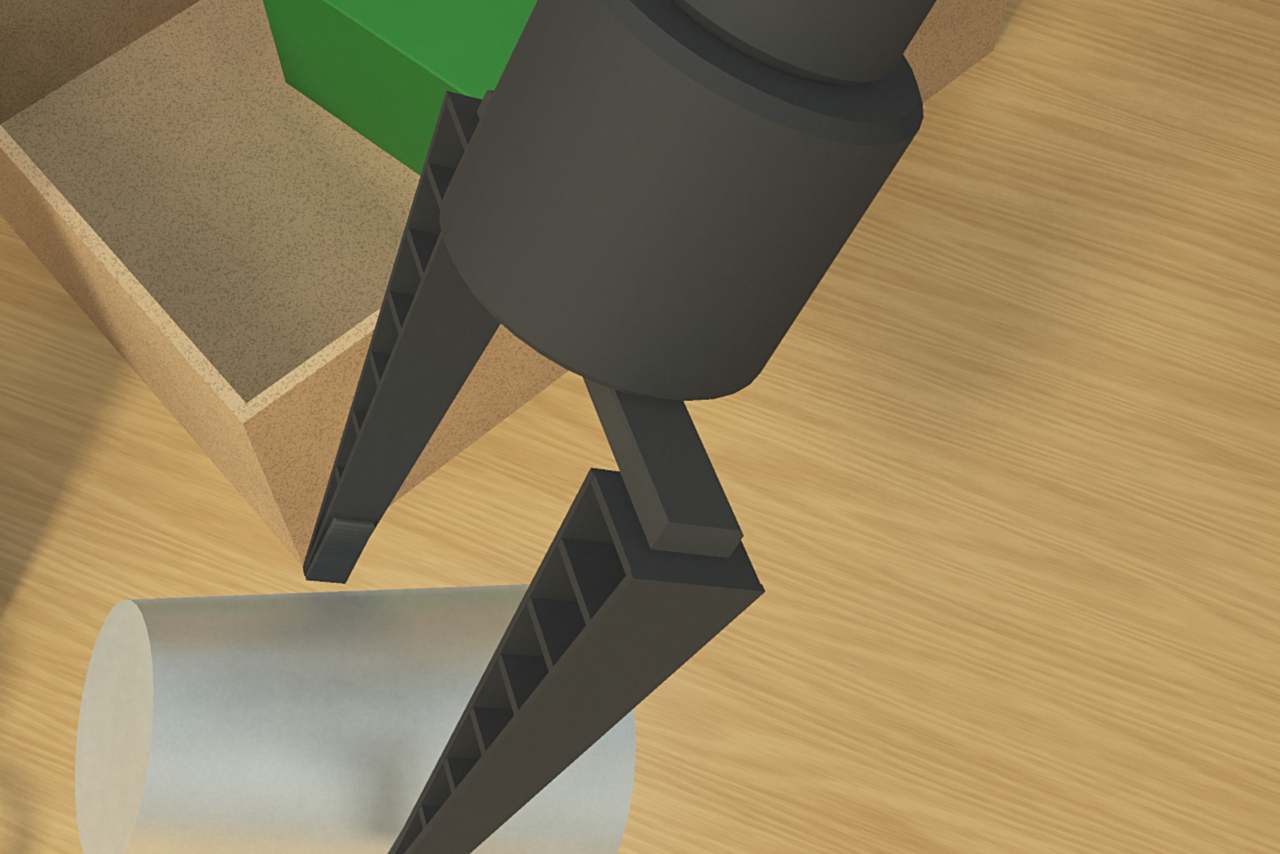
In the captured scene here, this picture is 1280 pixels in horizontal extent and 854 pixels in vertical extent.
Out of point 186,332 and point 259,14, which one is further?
point 259,14

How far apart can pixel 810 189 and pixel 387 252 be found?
0.499 meters

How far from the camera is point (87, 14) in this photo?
29.93 inches

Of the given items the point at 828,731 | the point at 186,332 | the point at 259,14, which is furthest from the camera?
the point at 259,14

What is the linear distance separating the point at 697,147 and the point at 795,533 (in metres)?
0.442

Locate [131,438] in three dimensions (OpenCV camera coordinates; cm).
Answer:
(-20.1, 0.5, 70.2)

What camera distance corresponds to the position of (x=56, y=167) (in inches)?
29.90

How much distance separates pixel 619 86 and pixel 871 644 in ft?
1.441

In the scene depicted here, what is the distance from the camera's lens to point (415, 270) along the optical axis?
359mm

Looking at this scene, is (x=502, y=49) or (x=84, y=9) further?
(x=84, y=9)

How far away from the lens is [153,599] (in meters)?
0.351

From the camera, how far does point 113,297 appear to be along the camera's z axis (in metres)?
0.629

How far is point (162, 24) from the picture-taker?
795 millimetres

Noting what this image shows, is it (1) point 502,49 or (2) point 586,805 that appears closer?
(2) point 586,805

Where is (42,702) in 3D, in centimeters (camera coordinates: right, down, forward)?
(-21.9, 10.1, 65.2)

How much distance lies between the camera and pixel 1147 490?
69.2cm

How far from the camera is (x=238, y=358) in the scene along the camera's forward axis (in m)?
0.716

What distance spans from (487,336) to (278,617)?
0.069 metres

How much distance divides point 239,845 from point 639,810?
1.023 ft

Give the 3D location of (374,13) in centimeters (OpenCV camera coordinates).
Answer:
(-10.3, -16.1, 69.0)

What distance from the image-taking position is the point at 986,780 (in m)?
0.638

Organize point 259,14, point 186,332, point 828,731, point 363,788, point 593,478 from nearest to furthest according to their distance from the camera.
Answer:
point 593,478
point 363,788
point 828,731
point 186,332
point 259,14

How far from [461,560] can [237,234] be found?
17.8 cm
